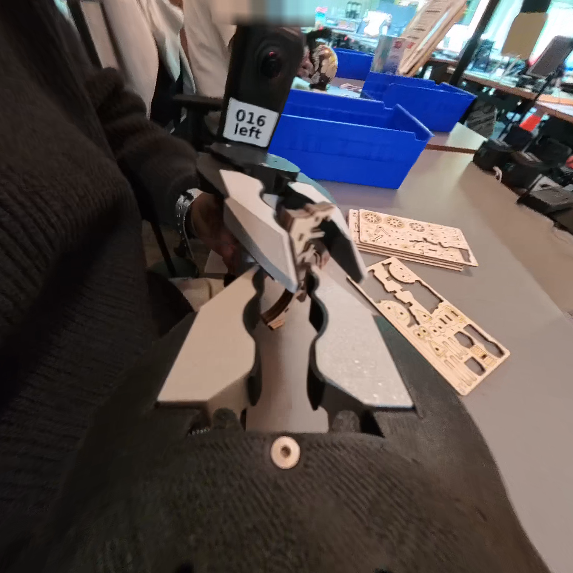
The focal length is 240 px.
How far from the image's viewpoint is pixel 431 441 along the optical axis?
56mm

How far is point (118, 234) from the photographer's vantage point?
19.1cm

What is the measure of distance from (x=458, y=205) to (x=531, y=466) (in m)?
0.44

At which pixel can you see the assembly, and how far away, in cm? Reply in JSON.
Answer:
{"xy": [305, 229], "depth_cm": 12.2}

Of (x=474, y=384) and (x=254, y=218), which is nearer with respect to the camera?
(x=254, y=218)

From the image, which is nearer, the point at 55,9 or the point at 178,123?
the point at 55,9

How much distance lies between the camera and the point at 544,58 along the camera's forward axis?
2.43 meters

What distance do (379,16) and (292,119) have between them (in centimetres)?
656.7

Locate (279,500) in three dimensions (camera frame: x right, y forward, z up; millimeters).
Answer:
(-1, 43, -39)

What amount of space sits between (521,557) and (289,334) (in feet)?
0.67

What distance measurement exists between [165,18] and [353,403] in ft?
4.74

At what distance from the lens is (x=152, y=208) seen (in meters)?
0.26

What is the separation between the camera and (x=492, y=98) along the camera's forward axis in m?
1.96

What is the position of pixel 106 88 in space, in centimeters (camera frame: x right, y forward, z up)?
(-16.1, 21.5, 17.7)

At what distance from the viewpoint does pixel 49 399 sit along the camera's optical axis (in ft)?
0.43

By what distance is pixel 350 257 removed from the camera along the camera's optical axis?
0.425 ft

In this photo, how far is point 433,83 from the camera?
85.2cm
